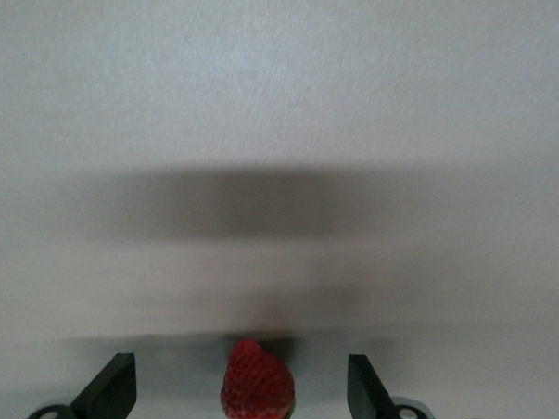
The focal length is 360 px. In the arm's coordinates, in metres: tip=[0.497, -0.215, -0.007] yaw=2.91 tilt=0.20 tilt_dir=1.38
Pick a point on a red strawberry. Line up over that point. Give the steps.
Red strawberry: pixel (259, 388)
Where the gripper would land: (242, 362)
Gap right in the picture ≈ 0.008 m
Gap up in the picture ≈ 0.005 m (measured in the arm's xy plane; from this camera angle, the point appears below the landing spot)
Picture right, in the arm's axes = (cos(yaw), sin(yaw)) = (cos(2.91), sin(2.91)) = (-0.973, 0.230)
Picture up, in the arm's axes = (-sin(yaw), cos(yaw)) = (-0.230, -0.973)
Move = gap right · picture right + gap up · picture up = 0.008 · (-0.973, 0.230) + 0.005 · (-0.230, -0.973) = (-0.009, -0.003) m
New position = tip + move = (0.497, -0.215) + (-0.009, -0.003) = (0.488, -0.218) m
Length of the move = √((-0.009)² + (-0.003)²) = 0.009 m
Lined up already (within 0.02 m)? 0.009 < 0.02, so yes
